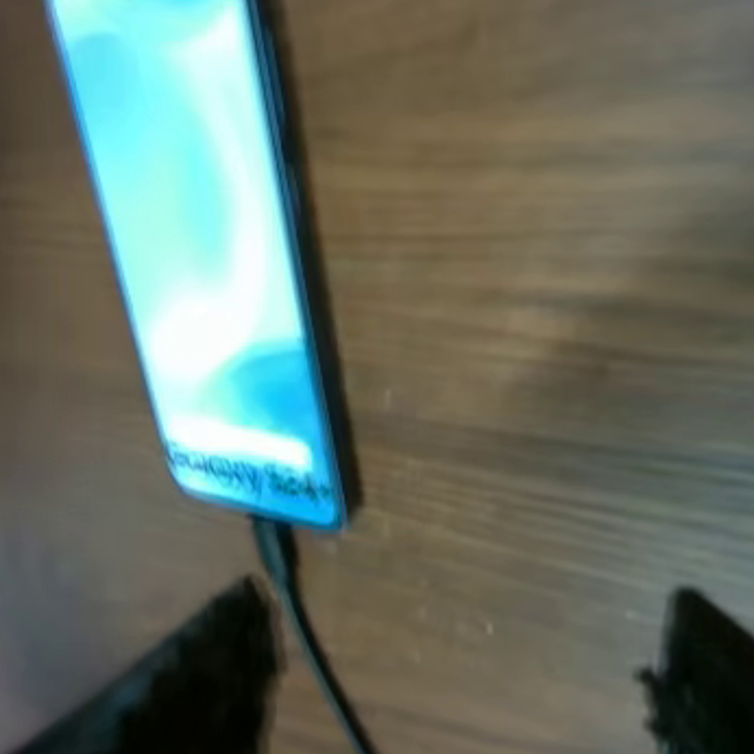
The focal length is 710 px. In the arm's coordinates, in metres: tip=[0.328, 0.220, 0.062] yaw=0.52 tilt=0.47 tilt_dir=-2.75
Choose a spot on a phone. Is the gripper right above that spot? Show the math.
Phone: pixel (164, 33)
Spot straight below the gripper: (633, 412)
Offset right in the image ~ -0.122 m
Offset up in the image ~ 0.079 m
Image right, in the arm's axes = (cos(yaw), sin(yaw)) = (cos(0.52), sin(0.52)) = (0.868, 0.497)
Image up, in the arm's axes = (-sin(yaw), cos(yaw)) = (-0.497, 0.868)
Move = offset right * image right + offset up * image up = -0.122 * (0.868, 0.497) + 0.079 * (-0.497, 0.868) = (-0.145, 0.008) m
Goal = tip + move = (0.328, 0.220) + (-0.145, 0.008) = (0.183, 0.228) m
Distance to move = sqrt((-0.145)**2 + 0.008**2) = 0.145 m
Lined up (within 0.02 m)? 0.145 >= 0.02, so no
